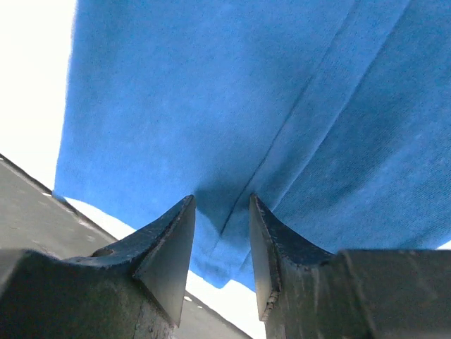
[request] fingertips—the blue cloth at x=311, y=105 distance?
[reply] 68 millimeters.
